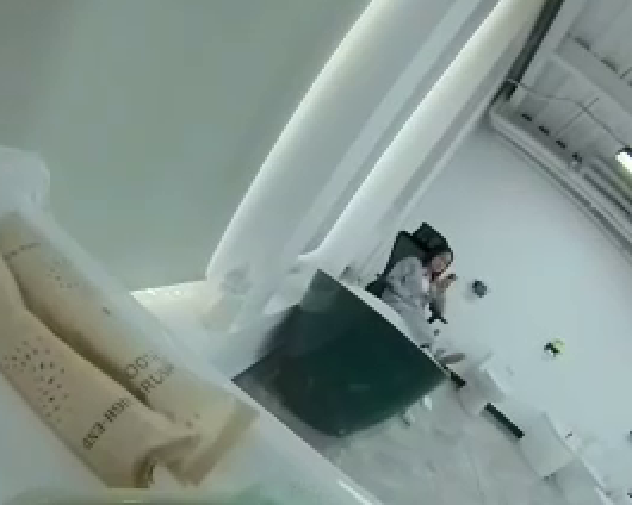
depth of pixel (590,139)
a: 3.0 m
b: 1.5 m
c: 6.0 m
a: 3.0 m
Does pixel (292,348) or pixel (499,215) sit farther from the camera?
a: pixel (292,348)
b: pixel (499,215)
b: pixel (499,215)
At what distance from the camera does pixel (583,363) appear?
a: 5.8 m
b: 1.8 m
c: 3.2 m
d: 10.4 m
c: 3.2 m
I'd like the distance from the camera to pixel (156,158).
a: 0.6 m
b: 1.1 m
a: 0.6 m
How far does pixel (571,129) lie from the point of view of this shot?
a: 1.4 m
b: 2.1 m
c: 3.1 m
c: 3.1 m
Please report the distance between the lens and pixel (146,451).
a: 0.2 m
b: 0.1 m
b: 0.1 m
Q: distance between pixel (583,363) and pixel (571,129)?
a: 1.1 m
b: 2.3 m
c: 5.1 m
b: 2.3 m
